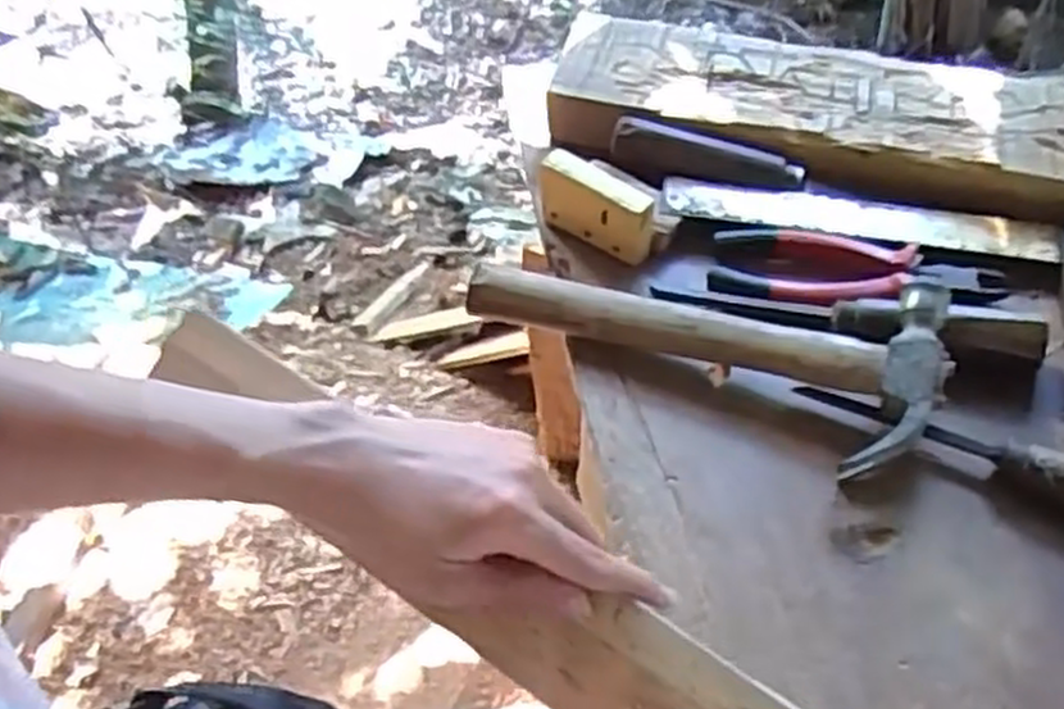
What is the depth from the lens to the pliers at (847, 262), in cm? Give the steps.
Edges: (716, 258), (1006, 287)
True size across the line of sight ≈ 18.4 cm
Size in the image = √((1006 − 716)² + (287 − 258)²) = 291 px
Focal length ≈ 980 px
Depth = focal length × true size ÷ size in the image = 980 × 18.4 ÷ 291 = 62.0 cm
